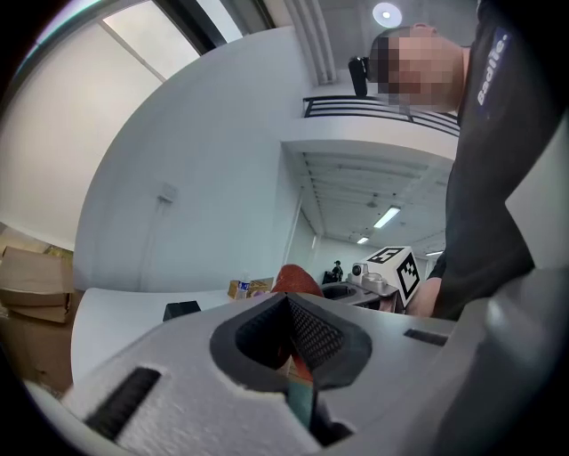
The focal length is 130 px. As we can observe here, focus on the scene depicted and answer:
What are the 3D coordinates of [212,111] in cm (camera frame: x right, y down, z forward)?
(-47.1, -73.0, 63.9)

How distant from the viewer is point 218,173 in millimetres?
820

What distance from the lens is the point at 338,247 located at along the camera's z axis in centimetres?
461.1

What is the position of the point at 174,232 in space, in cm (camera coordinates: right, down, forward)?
(-60.8, 3.4, 61.2)

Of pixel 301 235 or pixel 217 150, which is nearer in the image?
pixel 217 150

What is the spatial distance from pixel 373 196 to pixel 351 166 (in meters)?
0.770

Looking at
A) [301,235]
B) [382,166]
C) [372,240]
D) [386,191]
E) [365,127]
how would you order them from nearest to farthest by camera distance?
[365,127] → [382,166] → [386,191] → [301,235] → [372,240]

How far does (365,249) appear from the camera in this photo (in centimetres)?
432.9

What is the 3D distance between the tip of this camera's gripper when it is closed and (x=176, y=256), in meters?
0.825

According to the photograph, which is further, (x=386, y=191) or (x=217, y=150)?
(x=386, y=191)

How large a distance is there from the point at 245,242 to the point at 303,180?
159.1 cm

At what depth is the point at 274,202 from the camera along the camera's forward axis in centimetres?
162.3

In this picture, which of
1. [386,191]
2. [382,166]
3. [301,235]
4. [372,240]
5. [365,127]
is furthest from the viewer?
[372,240]

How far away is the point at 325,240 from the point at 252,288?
14.266 ft

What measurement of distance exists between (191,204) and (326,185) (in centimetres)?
214.5

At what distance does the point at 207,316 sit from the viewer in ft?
0.210

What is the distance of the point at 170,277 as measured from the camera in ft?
1.950

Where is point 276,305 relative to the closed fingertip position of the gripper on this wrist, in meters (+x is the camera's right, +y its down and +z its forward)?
(-0.015, 0.007, -0.017)

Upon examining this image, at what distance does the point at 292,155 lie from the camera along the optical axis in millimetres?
1767

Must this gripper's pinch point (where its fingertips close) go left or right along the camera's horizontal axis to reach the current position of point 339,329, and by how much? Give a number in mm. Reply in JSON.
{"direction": "right", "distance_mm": 19}

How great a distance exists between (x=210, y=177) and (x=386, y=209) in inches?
112.86

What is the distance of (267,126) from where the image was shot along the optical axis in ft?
3.881

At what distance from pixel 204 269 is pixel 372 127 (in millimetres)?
1867

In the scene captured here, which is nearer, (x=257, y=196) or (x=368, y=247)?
(x=257, y=196)

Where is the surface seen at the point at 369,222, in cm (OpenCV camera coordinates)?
(201.0, -8.9, 292.8)

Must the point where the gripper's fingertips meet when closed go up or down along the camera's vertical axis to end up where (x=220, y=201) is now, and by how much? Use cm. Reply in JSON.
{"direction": "up", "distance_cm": 22.5}

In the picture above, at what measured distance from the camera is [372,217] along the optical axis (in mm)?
2713
